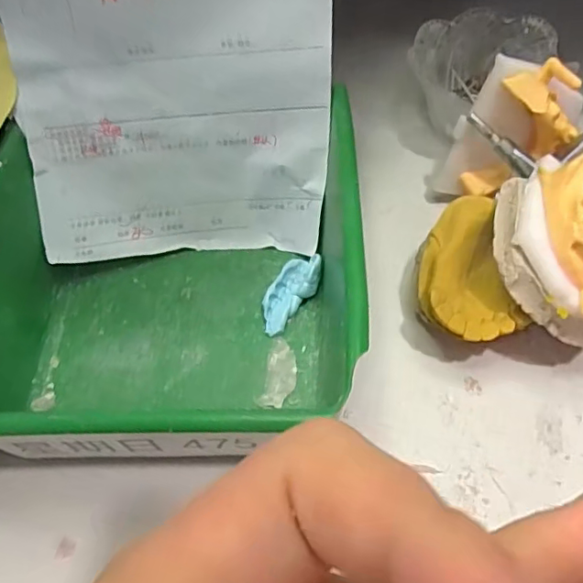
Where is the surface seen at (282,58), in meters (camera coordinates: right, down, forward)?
(-0.004, -0.109, 0.264)

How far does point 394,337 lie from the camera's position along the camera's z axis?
0.882ft

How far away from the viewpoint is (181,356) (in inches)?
10.31

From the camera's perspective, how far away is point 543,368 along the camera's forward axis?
0.847 ft

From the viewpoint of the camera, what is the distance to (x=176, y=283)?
0.29 m

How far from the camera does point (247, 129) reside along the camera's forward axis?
27.9cm

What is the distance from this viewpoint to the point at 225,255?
0.30 meters

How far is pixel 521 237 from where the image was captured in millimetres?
222

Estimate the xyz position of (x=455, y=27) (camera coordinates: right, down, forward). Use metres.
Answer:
(0.099, -0.161, 0.344)

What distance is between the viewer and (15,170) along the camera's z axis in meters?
0.26

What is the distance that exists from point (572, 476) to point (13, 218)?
26.2 centimetres

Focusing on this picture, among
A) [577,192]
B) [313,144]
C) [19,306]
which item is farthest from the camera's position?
[313,144]

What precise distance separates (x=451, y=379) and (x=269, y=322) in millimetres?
87

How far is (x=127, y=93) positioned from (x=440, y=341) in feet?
0.62

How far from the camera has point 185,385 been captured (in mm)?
254

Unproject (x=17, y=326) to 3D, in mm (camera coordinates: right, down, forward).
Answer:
(-116, 15, 241)

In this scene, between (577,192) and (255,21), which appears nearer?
(577,192)

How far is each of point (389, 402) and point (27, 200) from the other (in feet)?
0.62

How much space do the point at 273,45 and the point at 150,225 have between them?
0.353ft

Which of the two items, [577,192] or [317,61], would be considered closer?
[577,192]

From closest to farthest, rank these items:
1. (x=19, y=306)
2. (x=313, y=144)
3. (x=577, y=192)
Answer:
1. (x=577, y=192)
2. (x=19, y=306)
3. (x=313, y=144)

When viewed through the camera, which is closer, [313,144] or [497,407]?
[497,407]

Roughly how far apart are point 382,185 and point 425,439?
0.494 ft
